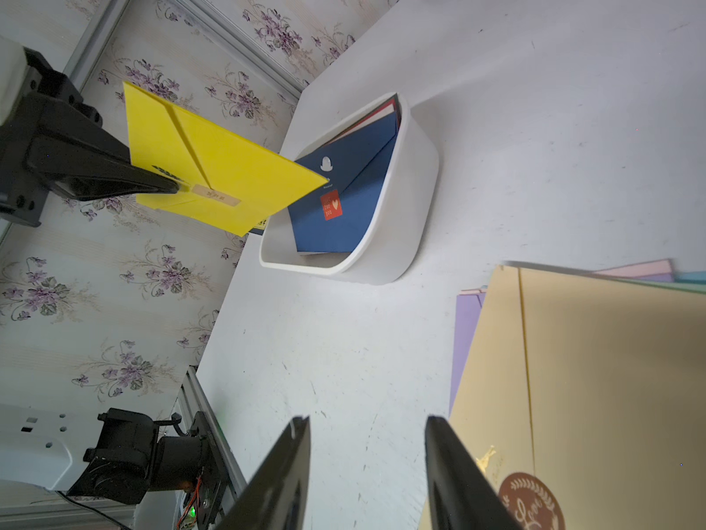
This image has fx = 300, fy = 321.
Taking 2m as the threshold, is point (191, 90) beyond it from the camera? Write 1 for yes and 0 for no.
Answer:
0
Taking 0.34m as the threshold, is point (399, 159) beyond it from the camera? Write 1 for yes and 0 for no.
Answer:
0
Taking 0.08m as the threshold, is point (506, 374) beyond it from the camera? Write 1 for yes and 0 for no.
Answer:
1
Taking 0.96m as the threshold, is point (20, 313) beyond it from the camera? Write 1 for yes and 0 for no.
Answer:
0
Taking 0.13m as the threshold, is point (480, 316) beyond it from the camera? Write 1 for yes and 0 for no.
Answer:
1
Taking 0.43m as the threshold, is point (354, 330) beyond it from the camera? Write 1 for yes and 0 for no.
Answer:
0
